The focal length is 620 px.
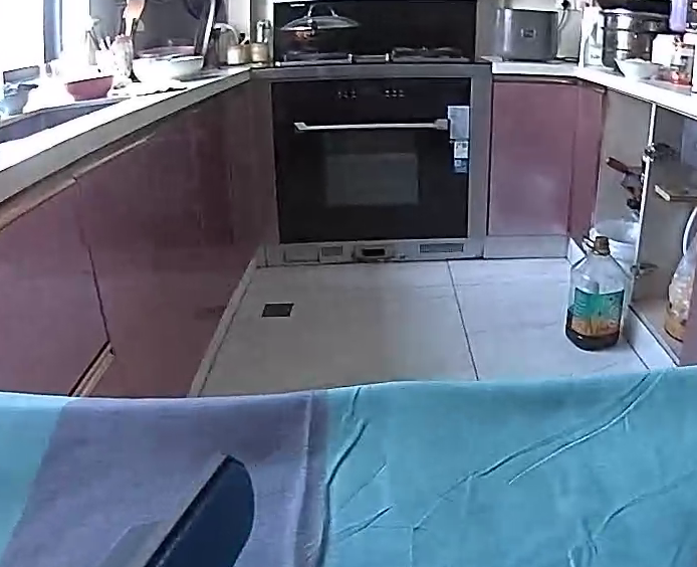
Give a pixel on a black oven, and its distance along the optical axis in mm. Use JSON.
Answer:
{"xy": [376, 165], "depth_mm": 2406}

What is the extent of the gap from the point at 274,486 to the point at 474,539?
0.112m

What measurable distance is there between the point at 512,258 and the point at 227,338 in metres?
1.229

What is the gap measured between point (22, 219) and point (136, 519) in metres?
0.569

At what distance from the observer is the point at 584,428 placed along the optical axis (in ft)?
1.138

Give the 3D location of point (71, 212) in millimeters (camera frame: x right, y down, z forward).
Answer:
(-431, -104, 880)

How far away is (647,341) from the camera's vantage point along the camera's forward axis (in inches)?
66.50

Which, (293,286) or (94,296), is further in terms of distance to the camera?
(293,286)

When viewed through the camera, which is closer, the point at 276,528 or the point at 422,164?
the point at 276,528

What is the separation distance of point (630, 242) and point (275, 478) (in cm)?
174.6

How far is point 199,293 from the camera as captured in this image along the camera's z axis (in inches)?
64.19

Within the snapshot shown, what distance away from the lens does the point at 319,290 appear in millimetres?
2296

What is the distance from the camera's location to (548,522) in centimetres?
28.4

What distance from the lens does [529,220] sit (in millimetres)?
2480

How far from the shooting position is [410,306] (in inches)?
84.21

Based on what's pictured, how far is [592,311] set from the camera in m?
1.798

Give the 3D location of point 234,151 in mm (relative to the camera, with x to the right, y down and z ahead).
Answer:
(-404, -445, 2078)

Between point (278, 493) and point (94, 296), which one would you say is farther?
point (94, 296)
